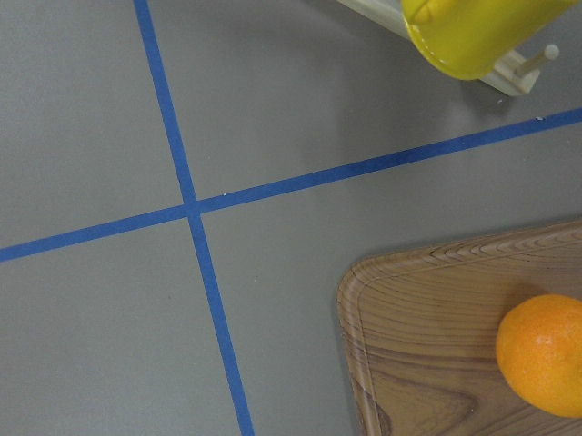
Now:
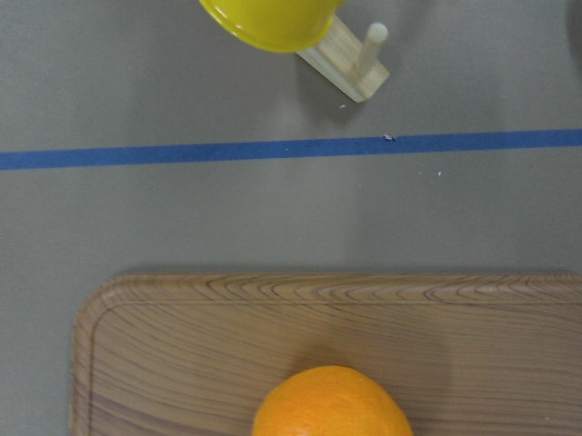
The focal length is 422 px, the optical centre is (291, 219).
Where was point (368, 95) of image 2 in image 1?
[527, 91]
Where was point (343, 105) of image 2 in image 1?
[500, 101]
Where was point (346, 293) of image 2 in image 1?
[535, 242]
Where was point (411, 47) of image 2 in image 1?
[545, 44]
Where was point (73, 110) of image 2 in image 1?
[297, 146]
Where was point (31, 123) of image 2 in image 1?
[269, 162]
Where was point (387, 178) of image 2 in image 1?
[544, 150]
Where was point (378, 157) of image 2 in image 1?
[534, 135]
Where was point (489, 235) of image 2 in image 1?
out of view
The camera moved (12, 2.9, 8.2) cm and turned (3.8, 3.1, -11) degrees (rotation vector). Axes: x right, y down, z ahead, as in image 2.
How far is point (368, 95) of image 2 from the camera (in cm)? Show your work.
Same point in image 1: (527, 91)
Lens distortion: small
With the camera's turn undone = (527, 91) rotated by (-3.8, -3.1, 11) degrees = (511, 167)
Shift in x = 511 - 368 = 143 px
Pixels from centre = 511 - 291 = 220 px
Depth = (focal length * move right - pixels from centre * move ahead) / shift = (422 * 12 - 220 * 8.2) / 143 = (5064 - 1804) / 143 = 3260 / 143 = 22.8 cm
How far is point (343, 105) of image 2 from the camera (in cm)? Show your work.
Same point in image 1: (500, 101)
Lens distortion: small
With the camera's turn undone = (500, 101) rotated by (-3.8, -3.1, 11) degrees = (485, 171)
Shift in x = 485 - 343 = 142 px
Pixels from centre = 485 - 291 = 194 px
Depth = (focal length * move right - pixels from centre * move ahead) / shift = (422 * 12 - 194 * 8.2) / 142 = (5064 - 1590.8) / 142 = 3473.2 / 142 = 24.5 cm
